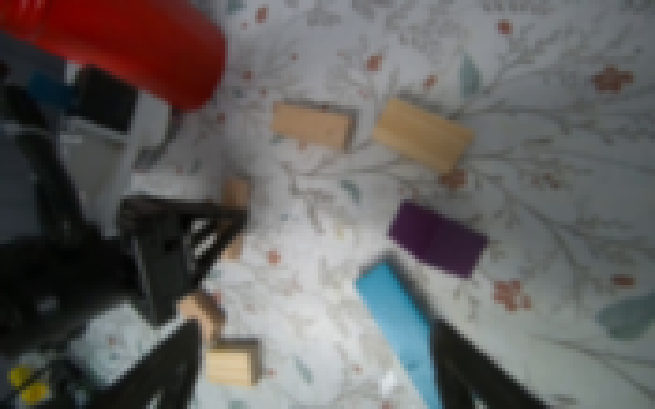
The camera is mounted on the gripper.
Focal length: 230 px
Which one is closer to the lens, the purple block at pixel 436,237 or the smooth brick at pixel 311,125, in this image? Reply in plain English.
The purple block at pixel 436,237 and the smooth brick at pixel 311,125 differ in depth, and the closer of them is the purple block.
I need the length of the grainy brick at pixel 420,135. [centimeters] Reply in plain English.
Along its longest axis, the grainy brick at pixel 420,135 measures 6.0 cm.
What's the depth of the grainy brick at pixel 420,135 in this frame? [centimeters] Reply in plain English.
The picture puts the grainy brick at pixel 420,135 at a depth of 15.7 cm.
